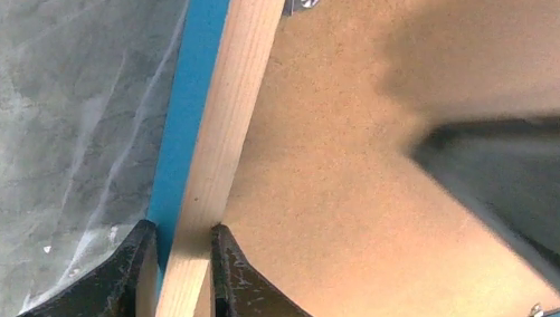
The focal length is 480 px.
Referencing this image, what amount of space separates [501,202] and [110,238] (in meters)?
0.111

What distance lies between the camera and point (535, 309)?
36.0cm

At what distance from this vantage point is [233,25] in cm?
11.1

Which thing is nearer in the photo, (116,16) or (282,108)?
(116,16)

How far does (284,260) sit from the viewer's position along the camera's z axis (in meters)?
0.186

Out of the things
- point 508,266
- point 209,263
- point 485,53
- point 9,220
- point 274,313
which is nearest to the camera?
point 274,313

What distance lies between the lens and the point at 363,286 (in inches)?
8.90

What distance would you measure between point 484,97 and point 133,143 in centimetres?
13.1

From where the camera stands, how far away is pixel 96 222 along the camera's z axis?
14.1 centimetres

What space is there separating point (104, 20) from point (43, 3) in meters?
0.015

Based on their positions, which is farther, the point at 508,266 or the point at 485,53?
the point at 508,266

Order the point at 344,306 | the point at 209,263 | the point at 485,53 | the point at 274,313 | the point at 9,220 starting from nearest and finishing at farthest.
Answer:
the point at 274,313
the point at 209,263
the point at 9,220
the point at 485,53
the point at 344,306

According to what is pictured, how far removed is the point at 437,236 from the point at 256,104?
0.132 m

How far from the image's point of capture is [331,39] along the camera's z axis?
0.140 m

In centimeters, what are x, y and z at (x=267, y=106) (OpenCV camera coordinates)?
(-0.4, -1.5, 14.2)

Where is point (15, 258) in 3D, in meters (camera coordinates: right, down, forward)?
(-0.078, 0.030, 0.132)

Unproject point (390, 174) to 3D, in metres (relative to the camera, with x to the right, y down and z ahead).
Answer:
(0.040, 0.006, 0.189)

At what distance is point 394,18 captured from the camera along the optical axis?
14.8cm

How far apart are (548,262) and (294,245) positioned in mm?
82

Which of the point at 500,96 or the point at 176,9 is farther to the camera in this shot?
the point at 500,96

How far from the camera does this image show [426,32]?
158mm

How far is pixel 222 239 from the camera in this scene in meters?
0.122

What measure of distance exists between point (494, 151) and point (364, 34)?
1.87 inches
